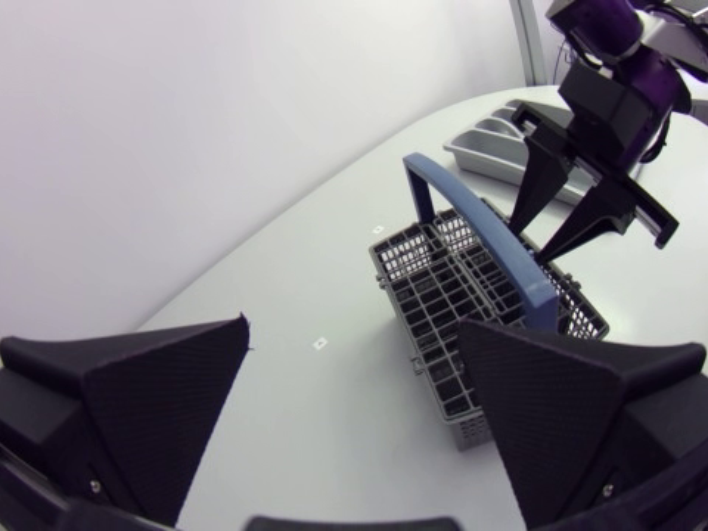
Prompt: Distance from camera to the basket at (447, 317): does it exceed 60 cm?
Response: Nope

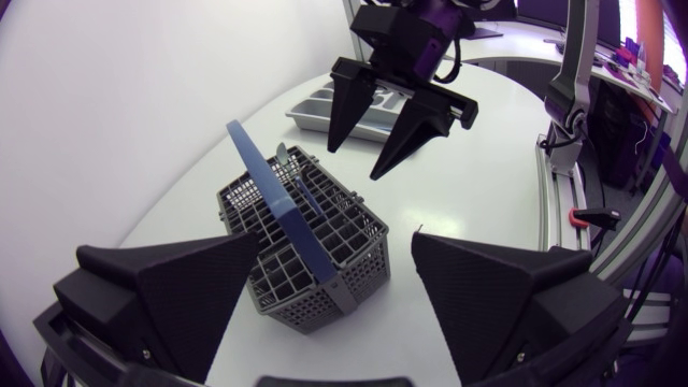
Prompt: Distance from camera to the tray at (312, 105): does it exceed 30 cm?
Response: Yep

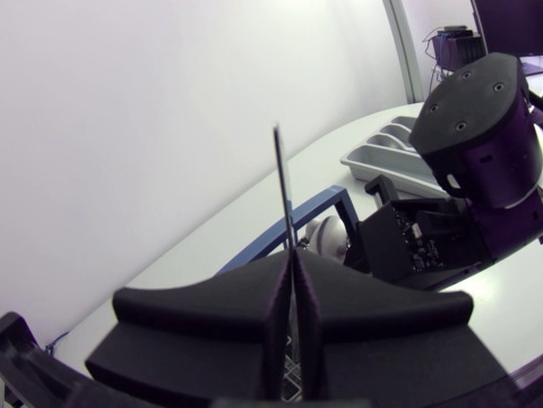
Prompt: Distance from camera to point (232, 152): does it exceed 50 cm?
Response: Yep

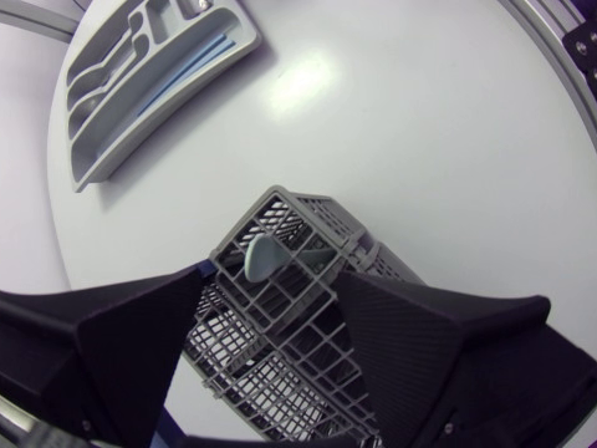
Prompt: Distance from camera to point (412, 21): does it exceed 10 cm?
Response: Yep

